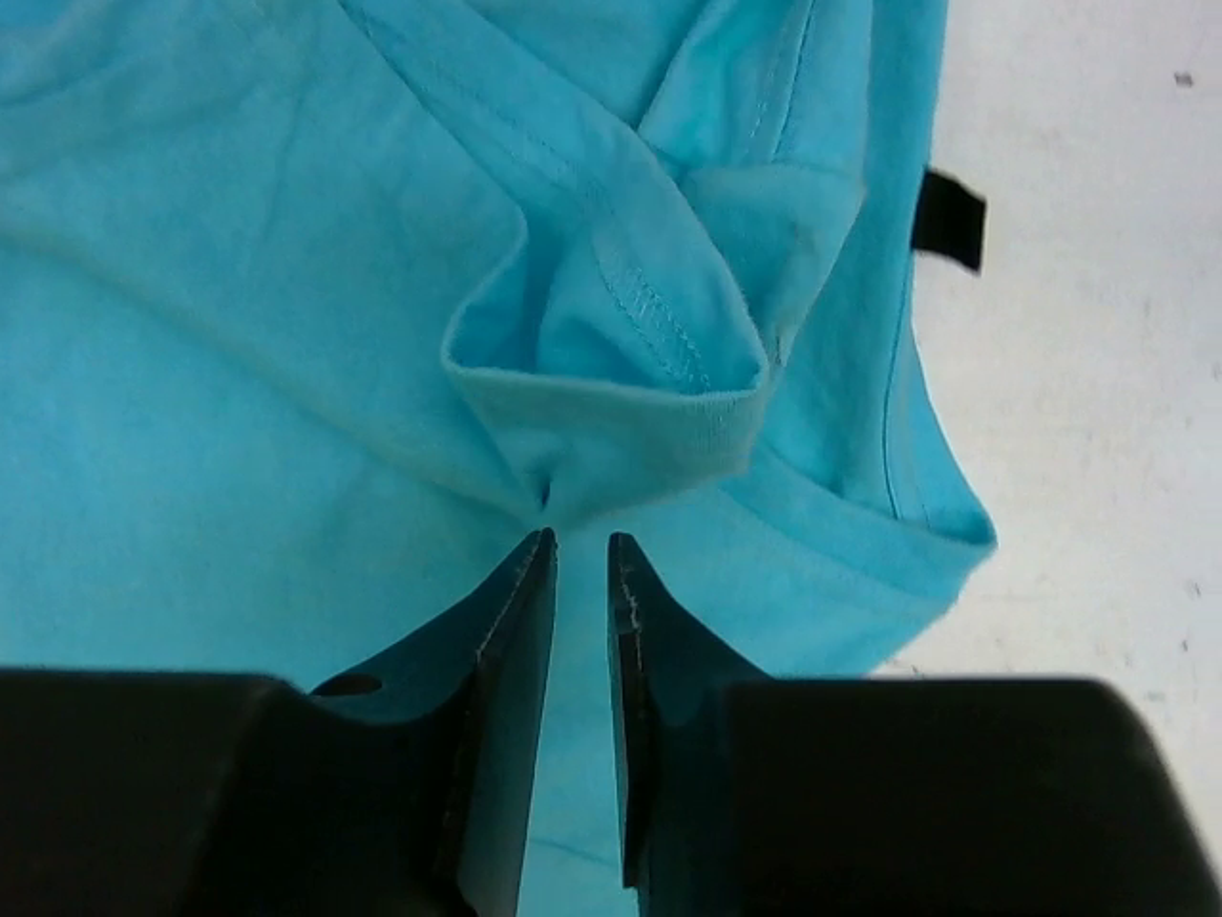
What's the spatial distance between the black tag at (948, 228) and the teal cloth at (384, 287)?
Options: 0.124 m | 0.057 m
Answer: 0.124 m
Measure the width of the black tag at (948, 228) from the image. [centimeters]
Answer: 1.4 cm
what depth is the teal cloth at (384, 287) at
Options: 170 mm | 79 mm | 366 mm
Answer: 170 mm
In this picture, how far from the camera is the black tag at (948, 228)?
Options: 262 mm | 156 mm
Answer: 156 mm
